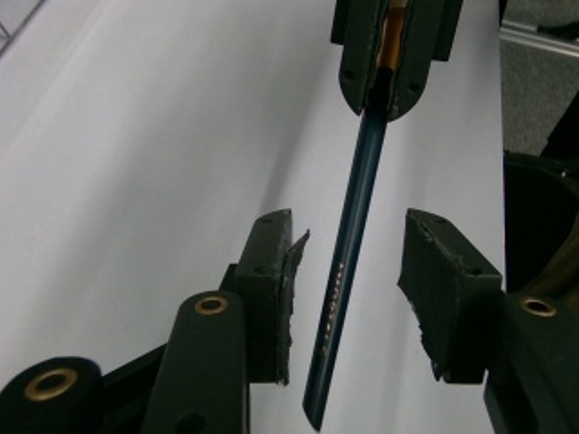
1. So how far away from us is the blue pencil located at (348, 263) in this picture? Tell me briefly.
Depth: 11.5 cm.
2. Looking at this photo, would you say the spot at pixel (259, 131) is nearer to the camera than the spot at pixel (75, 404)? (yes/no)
no
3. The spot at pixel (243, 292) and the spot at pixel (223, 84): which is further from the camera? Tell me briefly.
Probably the spot at pixel (223, 84).
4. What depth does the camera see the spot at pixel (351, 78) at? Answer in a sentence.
It's 11.7 cm away.
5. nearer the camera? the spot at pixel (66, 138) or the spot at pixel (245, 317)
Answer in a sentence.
The spot at pixel (245, 317) is closer to the camera.
